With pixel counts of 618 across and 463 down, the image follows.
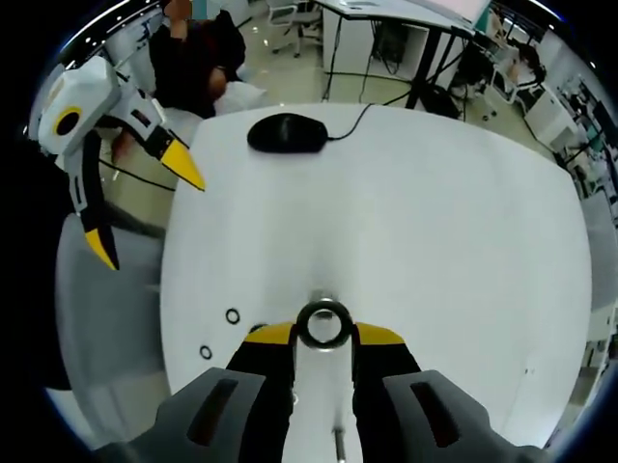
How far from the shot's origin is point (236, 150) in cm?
26.3

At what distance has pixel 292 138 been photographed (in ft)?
0.79

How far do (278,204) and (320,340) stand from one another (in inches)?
6.26

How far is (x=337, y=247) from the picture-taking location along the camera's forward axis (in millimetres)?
220

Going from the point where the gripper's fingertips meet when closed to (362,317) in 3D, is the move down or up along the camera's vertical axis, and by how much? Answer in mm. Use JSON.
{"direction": "down", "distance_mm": 23}

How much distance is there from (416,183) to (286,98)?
1469 millimetres

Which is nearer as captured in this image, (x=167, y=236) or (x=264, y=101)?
(x=167, y=236)

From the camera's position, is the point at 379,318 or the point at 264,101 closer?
the point at 379,318

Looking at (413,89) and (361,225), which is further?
(413,89)

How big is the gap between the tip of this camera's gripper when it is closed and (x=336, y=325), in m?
0.08

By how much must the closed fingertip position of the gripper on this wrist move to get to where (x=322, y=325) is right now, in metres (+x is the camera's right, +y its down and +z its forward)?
(0.002, 0.031, 0.073)

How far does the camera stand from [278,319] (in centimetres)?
20.2

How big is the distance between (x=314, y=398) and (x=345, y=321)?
136mm

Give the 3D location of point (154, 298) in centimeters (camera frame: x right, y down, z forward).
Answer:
(-23.0, 8.9, 21.6)

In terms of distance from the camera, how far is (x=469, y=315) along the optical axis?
19.0cm

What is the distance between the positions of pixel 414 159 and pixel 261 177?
8.20 inches

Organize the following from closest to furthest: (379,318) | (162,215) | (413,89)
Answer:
(379,318) → (413,89) → (162,215)

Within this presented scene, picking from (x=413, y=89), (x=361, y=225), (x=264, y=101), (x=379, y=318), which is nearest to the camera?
(x=379, y=318)

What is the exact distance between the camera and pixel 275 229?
0.749 ft

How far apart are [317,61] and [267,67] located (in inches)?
19.14

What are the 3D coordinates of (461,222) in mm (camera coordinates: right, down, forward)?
(190, -18, 221)

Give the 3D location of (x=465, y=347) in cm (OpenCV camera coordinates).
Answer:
(18.8, 14.1, 17.9)

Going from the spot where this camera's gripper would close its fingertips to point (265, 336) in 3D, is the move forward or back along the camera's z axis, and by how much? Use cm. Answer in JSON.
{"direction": "back", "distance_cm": 4.1}

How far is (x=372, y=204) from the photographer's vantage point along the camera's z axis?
0.23 m

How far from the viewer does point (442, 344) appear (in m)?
0.18

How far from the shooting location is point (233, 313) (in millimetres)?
205

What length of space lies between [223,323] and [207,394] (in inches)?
7.19
